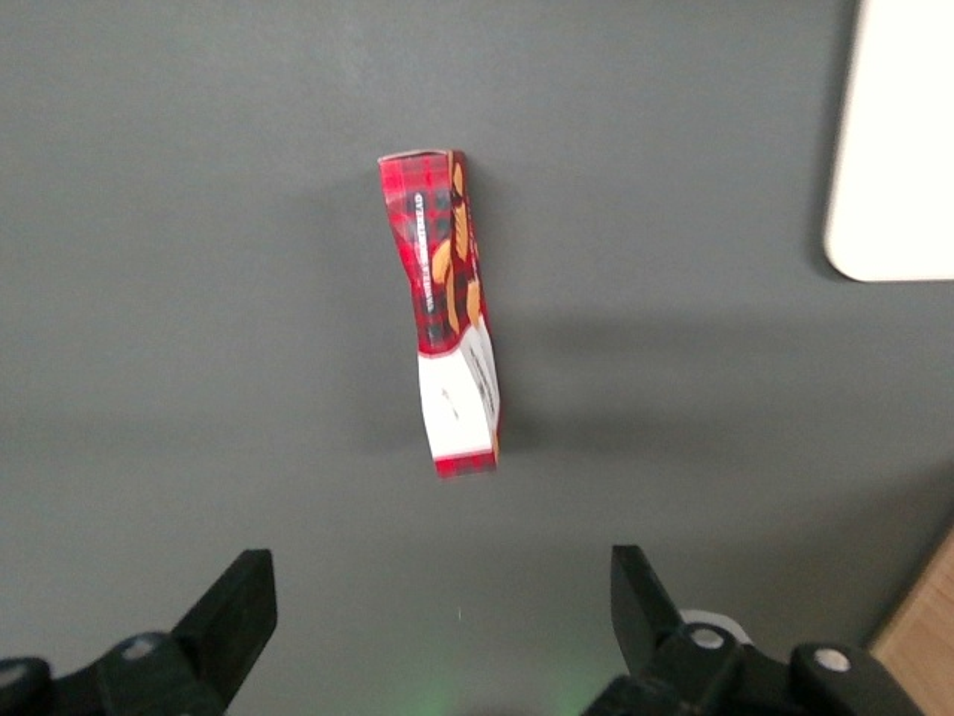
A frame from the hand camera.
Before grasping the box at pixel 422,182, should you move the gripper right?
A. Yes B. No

B

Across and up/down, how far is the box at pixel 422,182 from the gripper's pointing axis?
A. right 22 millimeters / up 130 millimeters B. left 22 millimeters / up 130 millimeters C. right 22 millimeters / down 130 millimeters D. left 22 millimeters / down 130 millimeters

B

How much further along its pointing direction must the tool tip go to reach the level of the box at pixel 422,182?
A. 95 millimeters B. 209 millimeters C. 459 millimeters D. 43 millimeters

B

